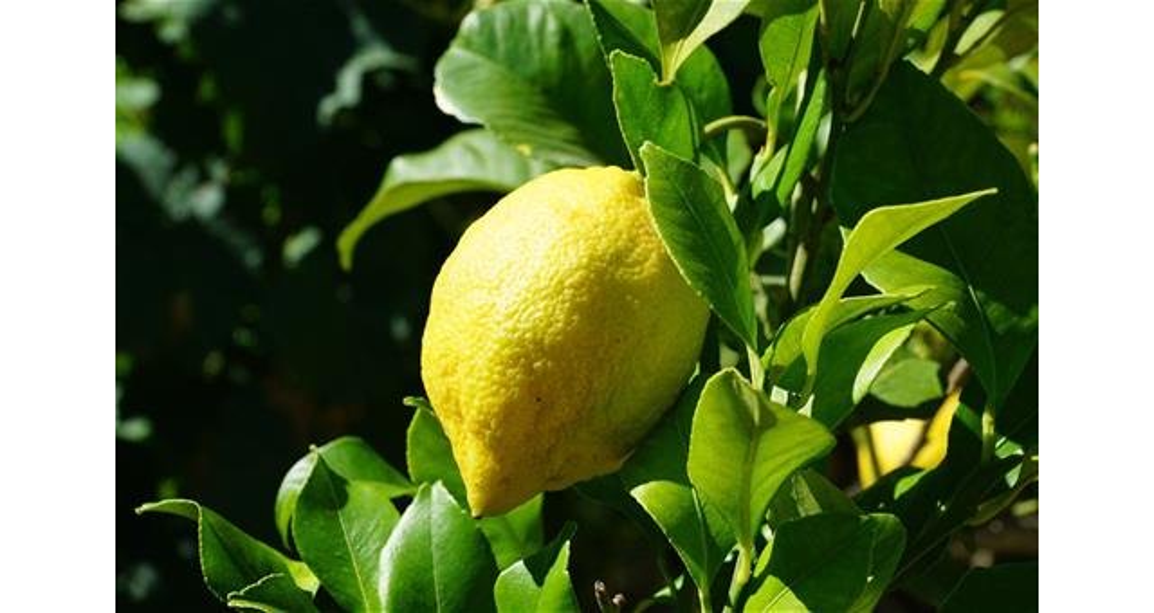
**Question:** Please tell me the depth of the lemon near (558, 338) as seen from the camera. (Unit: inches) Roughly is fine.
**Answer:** 23 inches

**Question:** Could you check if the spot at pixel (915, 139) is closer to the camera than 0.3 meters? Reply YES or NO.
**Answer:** NO

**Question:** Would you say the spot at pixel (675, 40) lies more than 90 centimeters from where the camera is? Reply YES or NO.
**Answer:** NO

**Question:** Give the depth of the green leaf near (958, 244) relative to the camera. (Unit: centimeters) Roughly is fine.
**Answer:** 63 centimeters

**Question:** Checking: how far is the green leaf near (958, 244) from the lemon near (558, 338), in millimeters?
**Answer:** 119 millimeters

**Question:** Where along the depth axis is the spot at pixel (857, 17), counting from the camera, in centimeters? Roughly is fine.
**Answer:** 62 centimeters

